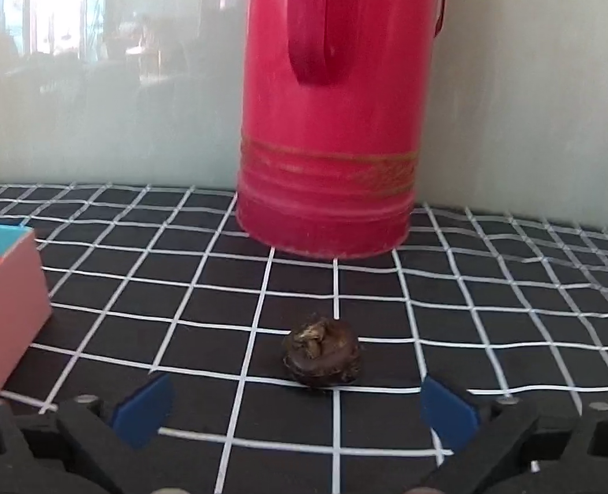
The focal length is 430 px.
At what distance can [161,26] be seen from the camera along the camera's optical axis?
14.83 inches

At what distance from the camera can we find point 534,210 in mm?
447

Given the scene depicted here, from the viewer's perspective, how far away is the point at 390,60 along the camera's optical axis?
25.9 centimetres

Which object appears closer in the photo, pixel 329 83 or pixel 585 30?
pixel 329 83

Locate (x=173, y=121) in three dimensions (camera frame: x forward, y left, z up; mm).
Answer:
(419, 135, 132)

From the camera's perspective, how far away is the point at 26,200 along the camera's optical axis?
37.6 centimetres

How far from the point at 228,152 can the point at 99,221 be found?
153 mm

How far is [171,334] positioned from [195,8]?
0.322 m

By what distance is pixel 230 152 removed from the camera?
43.2cm

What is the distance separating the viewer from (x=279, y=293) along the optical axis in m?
0.270

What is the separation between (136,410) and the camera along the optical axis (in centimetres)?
10.2

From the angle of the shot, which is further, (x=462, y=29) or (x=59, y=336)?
(x=462, y=29)

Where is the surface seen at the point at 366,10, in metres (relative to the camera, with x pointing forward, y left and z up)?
(0.235, -0.039, 0.147)

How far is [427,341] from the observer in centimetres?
23.6

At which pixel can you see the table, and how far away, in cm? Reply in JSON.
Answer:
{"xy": [540, 287], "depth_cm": 29.8}

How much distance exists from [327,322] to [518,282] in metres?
0.181

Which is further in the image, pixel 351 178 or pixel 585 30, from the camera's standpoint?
pixel 585 30

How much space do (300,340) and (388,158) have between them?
155 mm

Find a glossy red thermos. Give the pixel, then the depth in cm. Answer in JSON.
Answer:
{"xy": [338, 85], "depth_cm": 26.1}
